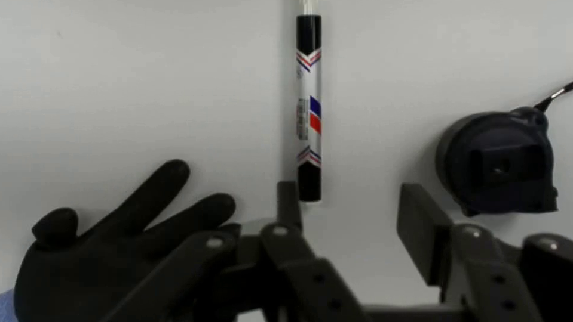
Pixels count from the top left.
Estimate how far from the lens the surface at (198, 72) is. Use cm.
27.4
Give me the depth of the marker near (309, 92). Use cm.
26.8
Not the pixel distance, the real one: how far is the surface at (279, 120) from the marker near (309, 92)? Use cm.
2.7
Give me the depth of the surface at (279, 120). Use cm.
27.9
